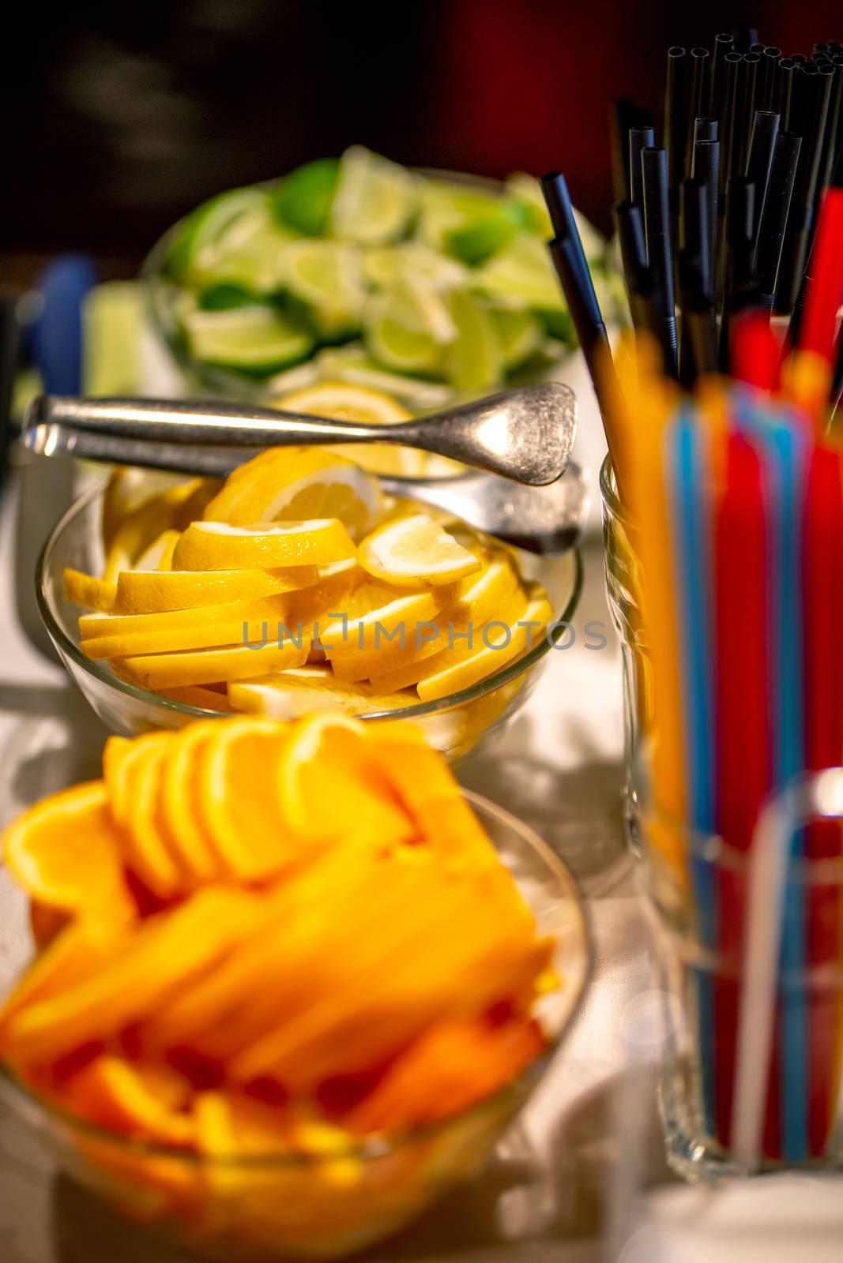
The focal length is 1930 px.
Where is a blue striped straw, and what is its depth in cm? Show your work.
Location: (789, 736)
Edge pixels: (770, 414), (795, 1159)
Apparent span = sqrt((795 - 770)**2 + (1159 - 414)**2) = 745 px
Real span ~ 17.0 cm
Distance from the camera = focal length * real span / apparent span = 1930 * 17.0 / 745 = 44.0 cm
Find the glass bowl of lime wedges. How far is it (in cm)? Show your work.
Location: (364, 286)
Edge pixels: (148, 290), (611, 278)
Apparent span = sqrt((611 - 148)**2 + (290 - 278)**2) = 463 px
Real span ~ 20.7 cm
Distance from the camera = focal length * real span / apparent span = 1930 * 20.7 / 463 = 86.3 cm
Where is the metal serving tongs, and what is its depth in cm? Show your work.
Location: (454, 432)
Edge pixels: (25, 421), (583, 477)
Apparent span = sqrt((583 - 25)**2 + (477 - 421)**2) = 561 px
Real span ~ 19.0 cm
Distance from the camera = focal length * real span / apparent span = 1930 * 19.0 / 561 = 65.4 cm
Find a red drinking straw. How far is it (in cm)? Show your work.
Location: (739, 720)
Edge pixels: (724, 1140), (745, 437)
Apparent span = sqrt((745 - 724)**2 + (1140 - 437)**2) = 703 px
Real span ~ 16.1 cm
Distance from the camera = focal length * real span / apparent span = 1930 * 16.1 / 703 = 44.2 cm
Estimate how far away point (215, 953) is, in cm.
46.4
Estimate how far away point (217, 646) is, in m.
0.584
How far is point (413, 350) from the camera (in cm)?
82.9
